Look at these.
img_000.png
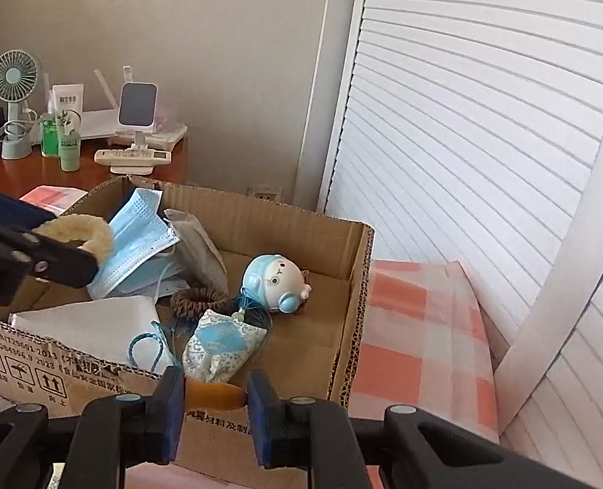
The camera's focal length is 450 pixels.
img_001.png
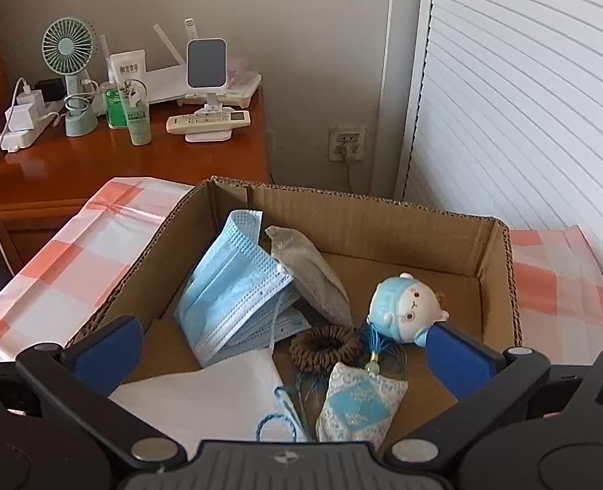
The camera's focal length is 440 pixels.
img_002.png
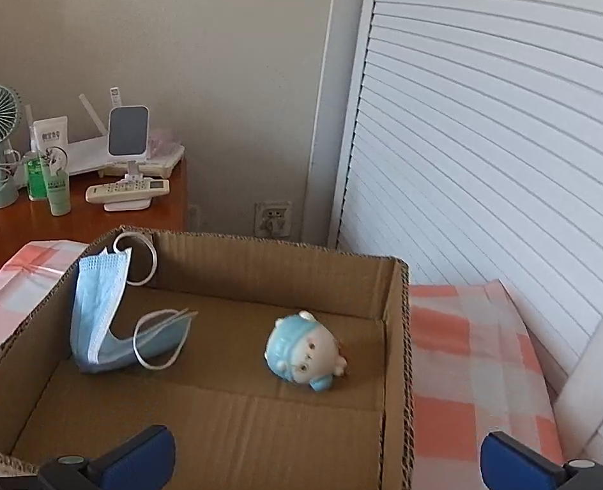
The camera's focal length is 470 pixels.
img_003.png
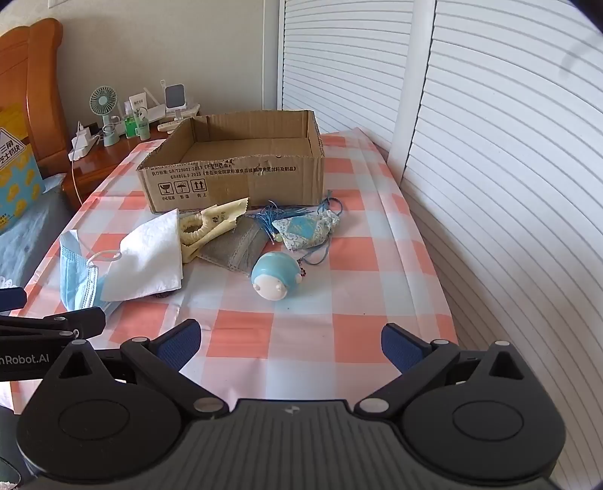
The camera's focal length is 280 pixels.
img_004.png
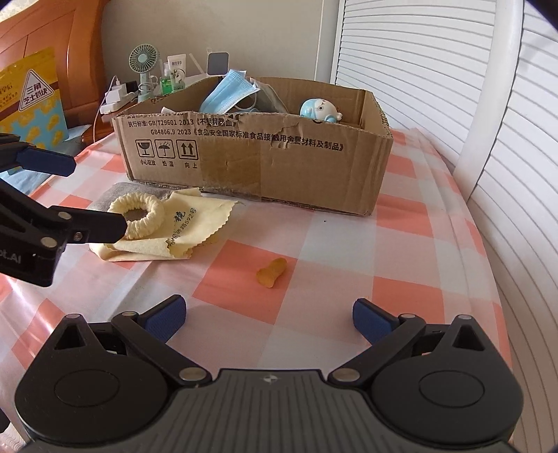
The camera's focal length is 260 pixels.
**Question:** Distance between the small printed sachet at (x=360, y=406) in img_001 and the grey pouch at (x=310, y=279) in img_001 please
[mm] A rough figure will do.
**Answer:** 92 millimetres.

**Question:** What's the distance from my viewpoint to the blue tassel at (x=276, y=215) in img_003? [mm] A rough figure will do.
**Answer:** 349 millimetres.

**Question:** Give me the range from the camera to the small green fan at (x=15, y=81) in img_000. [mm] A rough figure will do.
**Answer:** 686 millimetres.

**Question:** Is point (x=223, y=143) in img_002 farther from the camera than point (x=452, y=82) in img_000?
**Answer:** Yes.

